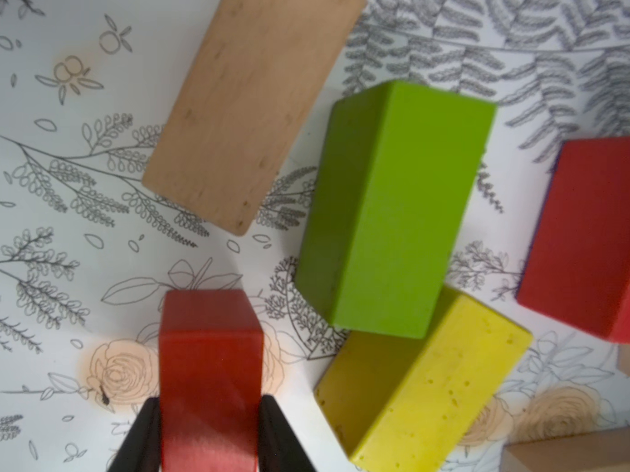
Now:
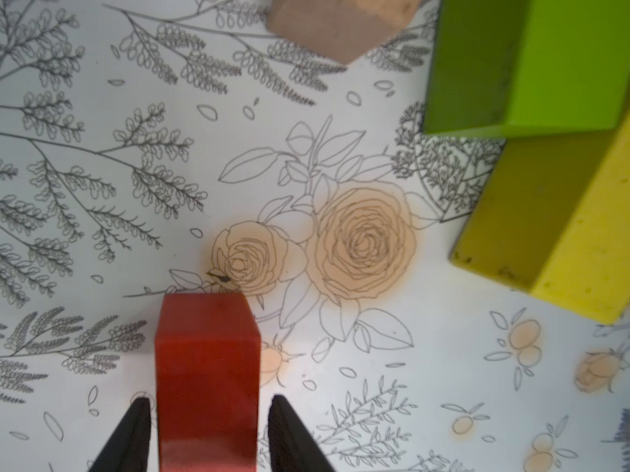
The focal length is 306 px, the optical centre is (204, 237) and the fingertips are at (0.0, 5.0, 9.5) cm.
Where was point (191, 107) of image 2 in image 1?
[78, 234]
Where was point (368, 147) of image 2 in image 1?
[244, 289]
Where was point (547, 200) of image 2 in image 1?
[377, 378]
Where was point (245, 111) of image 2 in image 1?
[130, 244]
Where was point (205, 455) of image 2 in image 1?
out of view
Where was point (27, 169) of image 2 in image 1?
out of view
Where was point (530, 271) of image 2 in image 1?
[353, 440]
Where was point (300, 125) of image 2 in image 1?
[182, 262]
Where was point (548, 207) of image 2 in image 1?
[376, 384]
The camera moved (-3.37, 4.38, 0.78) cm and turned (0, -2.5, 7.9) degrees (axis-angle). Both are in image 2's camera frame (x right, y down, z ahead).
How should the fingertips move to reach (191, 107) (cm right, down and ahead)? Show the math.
Same point in image 1: (78, 234)
Lens distortion: small
Corrected for the turn = (78, 234) rotated by (0, 2.5, -7.9) degrees = (94, 250)
Disparity in y = 250 - 107 = 143 px
Pixels from centre = 250 - 237 = 13 px
Depth = (focal length * move down - pixels from centre * move ahead) / disparity = (306 * 4.38 - 13 * 0.78) / 143 = (1340.28 - 10.14) / 143 = 1330.14 / 143 = 9.3 cm
Right of the camera ~ -0.4 cm
Down from the camera ~ -3.7 cm
Offset = (right, down, depth) - fingertips = (-0.4, -3.7, 9.3) - (0.0, 5.0, 9.5) = (-0.4, -8.7, -0.2) cm
If I closed now, would that point be between the fingertips? no
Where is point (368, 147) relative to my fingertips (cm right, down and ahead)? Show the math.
Same point in image 1: (244, 289)
Lens distortion: small
Corrected for the turn = (244, 289) rotated by (0, 2.5, -7.9) degrees = (264, 282)
Disparity in y = 282 - 147 = 135 px
Pixels from centre = 282 - 237 = 45 px
Depth = (focal length * move down - pixels from centre * move ahead) / disparity = (306 * 4.38 - 45 * 0.78) / 135 = (1340.28 - 35.1) / 135 = 1305.18 / 135 = 9.7 cm
Right of the camera = (x - centre x) * depth / focal length = (368 - 204) * 9.7 / 306 = 5.2 cm
Down from the camera = (y - centre y) * depth / focal length = (147 - 237) * 9.7 / 306 = -2.9 cm
Offset = (right, down, depth) - fingertips = (5.2, -2.9, 9.7) - (0.0, 5.0, 9.5) = (5.2, -7.9, 0.2) cm
If I closed now, would that point be between the fingertips? no
